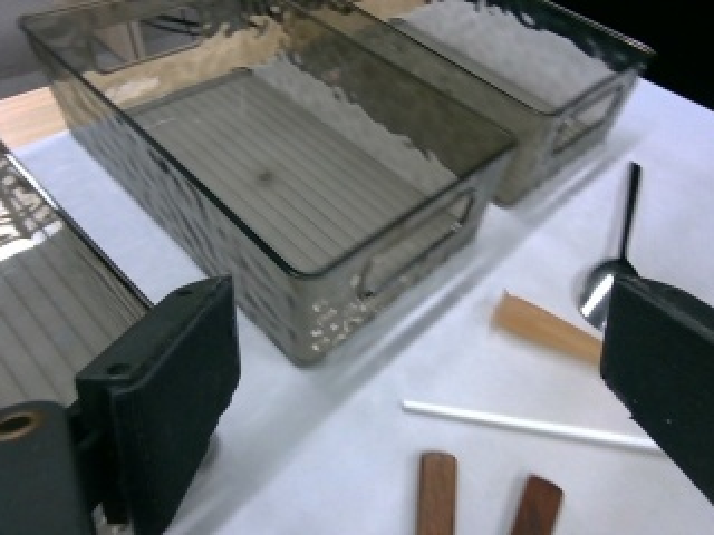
the depth at the white stick at (523, 424) (mm)? Answer: 234
What margin of depth does pixel (110, 121) have over pixel (215, 324) (mm)? Answer: 175
What's the camera's distance to pixel (300, 215) (mm)? Answer: 312
Is pixel (378, 257) further away from the camera than pixel (438, 353)? Write 1 for yes and 0 for no. Answer: 0
